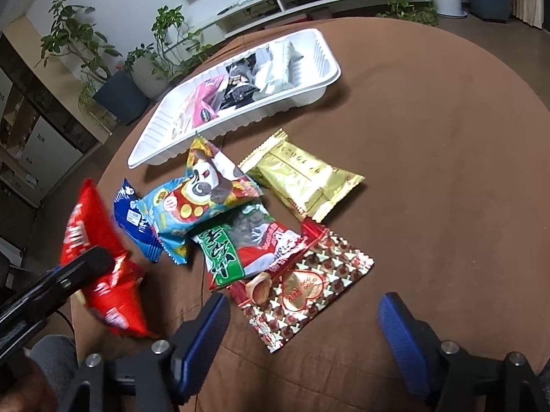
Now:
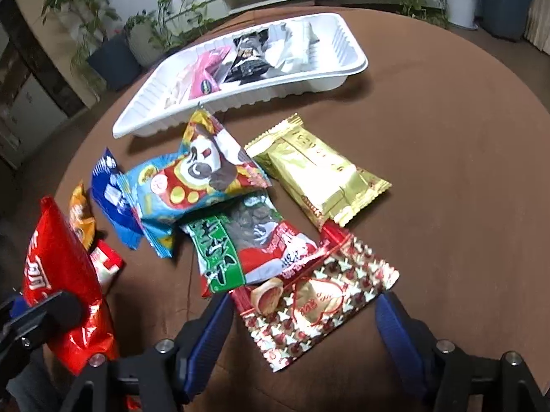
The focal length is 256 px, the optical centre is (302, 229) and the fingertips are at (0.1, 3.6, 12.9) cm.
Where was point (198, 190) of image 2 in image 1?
[202, 205]
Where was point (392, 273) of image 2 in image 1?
[367, 260]
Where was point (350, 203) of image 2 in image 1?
[329, 199]
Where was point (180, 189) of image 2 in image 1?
[187, 206]
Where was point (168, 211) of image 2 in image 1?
[179, 225]
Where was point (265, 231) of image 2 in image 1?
[260, 232]
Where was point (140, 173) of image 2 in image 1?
[154, 196]
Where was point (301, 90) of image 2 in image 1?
[287, 106]
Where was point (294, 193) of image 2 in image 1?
[282, 197]
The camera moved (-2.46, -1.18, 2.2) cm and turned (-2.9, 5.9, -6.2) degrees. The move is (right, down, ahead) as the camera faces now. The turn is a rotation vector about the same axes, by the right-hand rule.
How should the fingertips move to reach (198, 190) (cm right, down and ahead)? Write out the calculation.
Same point in image 1: (202, 205)
Lens distortion: small
With the camera's turn undone = (202, 205) rotated by (2.9, -5.9, 6.2) degrees = (174, 178)
Disparity in x = 174 - 198 = -24 px
Pixels from centre = 174 - 302 = -128 px
Depth = (focal length · move right - pixels from centre · move ahead) / disparity = (256 · (-2.46) - (-128) · 2.2) / (-24) = (-629.76 - (-281.6)) / (-24) = -348.16 / (-24) = 14.5 cm
Right of the camera ≈ -6.3 cm
Down from the camera ≈ -2.4 cm
Offset = (right, down, depth) - fingertips = (-6.3, -2.4, 14.5) - (0.1, 3.6, 12.9) = (-6.4, -6.0, 1.6) cm
Between the fingers? no
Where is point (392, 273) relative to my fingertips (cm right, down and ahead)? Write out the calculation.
Same point in image 1: (367, 260)
Lens distortion: small
With the camera's turn undone = (367, 260) rotated by (2.9, -5.9, 6.2) degrees = (336, 252)
Disparity in x = 336 - 392 = -56 px
Pixels from centre = 336 - 302 = 34 px
Depth = (focal length · move right - pixels from centre · move ahead) / disparity = (256 · (-2.46) - 34 · 2.2) / (-56) = (-629.76 - 74.8) / (-56) = -704.56 / (-56) = 12.6 cm
Right of the camera ≈ 4.7 cm
Down from the camera ≈ 2.3 cm
Offset = (right, down, depth) - fingertips = (4.7, 2.3, 12.6) - (0.1, 3.6, 12.9) = (4.6, -1.3, -0.3) cm
Between the fingers? maybe
